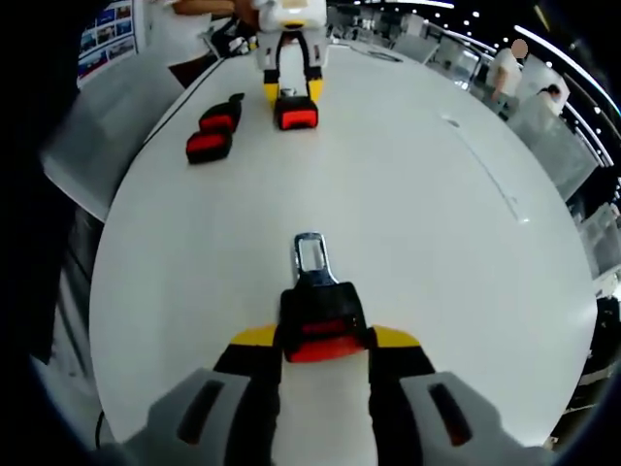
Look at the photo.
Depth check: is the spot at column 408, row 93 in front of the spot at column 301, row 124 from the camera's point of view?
No
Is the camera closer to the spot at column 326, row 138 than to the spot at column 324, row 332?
No
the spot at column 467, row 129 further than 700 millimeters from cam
No
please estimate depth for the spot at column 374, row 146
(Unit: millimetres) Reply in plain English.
Along the camera's viewing axis, the spot at column 374, row 146 is 232 millimeters out.
